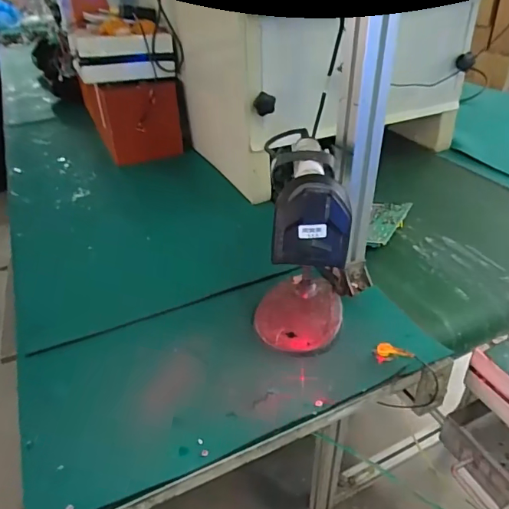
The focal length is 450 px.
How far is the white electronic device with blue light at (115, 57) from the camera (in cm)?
93.7
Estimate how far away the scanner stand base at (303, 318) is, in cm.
57.4
